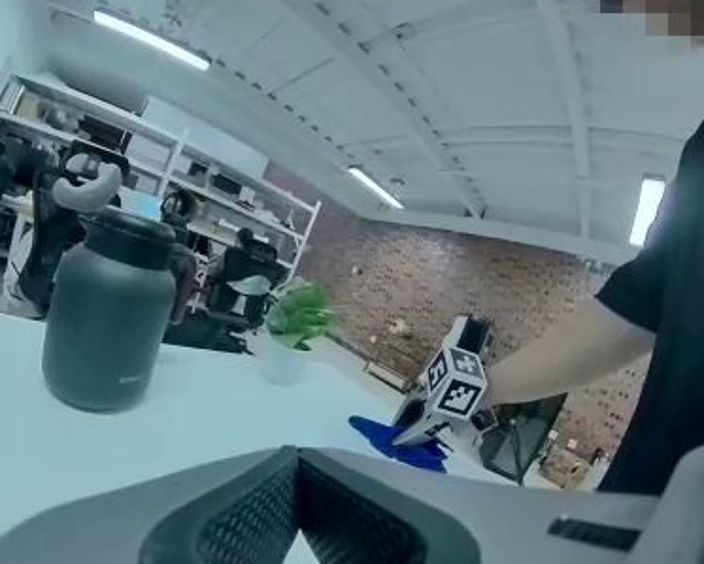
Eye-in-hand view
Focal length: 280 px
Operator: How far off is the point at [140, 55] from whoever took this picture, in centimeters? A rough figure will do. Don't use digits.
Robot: two hundred twenty-one centimetres
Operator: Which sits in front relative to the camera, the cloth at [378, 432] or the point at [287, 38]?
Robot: the cloth at [378, 432]
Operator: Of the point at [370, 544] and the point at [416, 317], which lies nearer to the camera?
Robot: the point at [370, 544]
